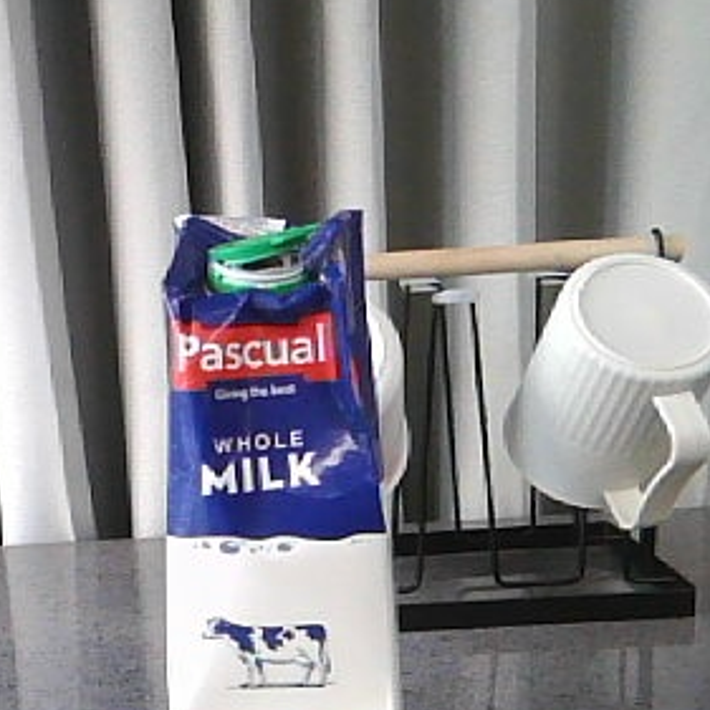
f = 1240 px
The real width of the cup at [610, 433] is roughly 0.082 m.
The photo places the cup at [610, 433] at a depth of 0.561 m.
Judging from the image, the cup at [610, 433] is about 0.118 m long.
